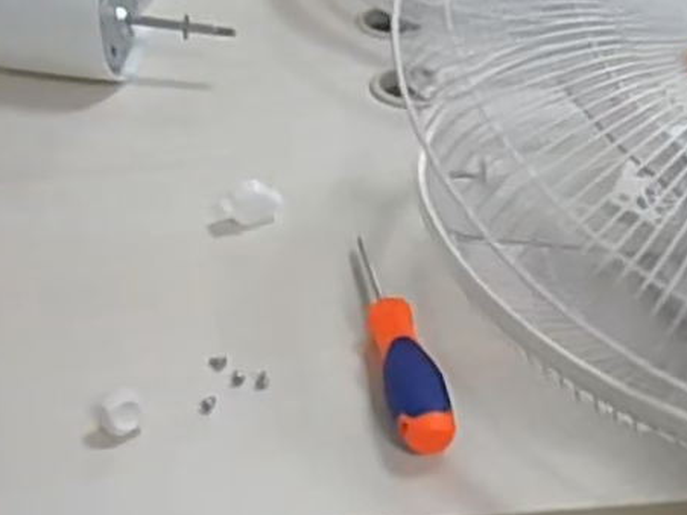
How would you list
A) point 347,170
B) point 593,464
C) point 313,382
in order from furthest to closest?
point 347,170, point 313,382, point 593,464

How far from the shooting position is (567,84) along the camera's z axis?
713mm

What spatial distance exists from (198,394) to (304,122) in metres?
0.300

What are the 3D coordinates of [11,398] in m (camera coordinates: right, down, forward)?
(-0.183, 0.078, 0.563)

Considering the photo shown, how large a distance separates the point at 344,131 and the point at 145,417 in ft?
1.038

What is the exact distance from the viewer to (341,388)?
575 mm

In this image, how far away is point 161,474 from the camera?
54.3cm

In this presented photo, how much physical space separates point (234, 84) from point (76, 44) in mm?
131

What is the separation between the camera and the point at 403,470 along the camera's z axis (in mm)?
533

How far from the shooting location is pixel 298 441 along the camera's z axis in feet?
1.806

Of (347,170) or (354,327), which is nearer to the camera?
(354,327)

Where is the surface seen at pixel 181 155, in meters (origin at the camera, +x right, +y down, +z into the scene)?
(-0.121, -0.077, 0.767)

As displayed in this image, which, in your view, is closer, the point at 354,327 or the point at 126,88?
the point at 354,327

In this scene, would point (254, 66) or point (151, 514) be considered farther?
point (254, 66)

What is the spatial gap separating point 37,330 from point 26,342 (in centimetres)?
1.1

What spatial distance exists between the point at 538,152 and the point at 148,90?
33.7 centimetres

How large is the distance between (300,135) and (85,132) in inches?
6.48

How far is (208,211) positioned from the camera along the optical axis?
2.328 ft

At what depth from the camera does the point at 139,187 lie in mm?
729

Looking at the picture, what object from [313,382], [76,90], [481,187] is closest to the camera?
[313,382]

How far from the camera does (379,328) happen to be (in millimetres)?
589

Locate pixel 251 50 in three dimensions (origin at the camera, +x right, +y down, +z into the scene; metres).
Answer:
(-0.081, -0.183, 0.904)

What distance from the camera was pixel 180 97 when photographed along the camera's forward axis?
32.82 inches
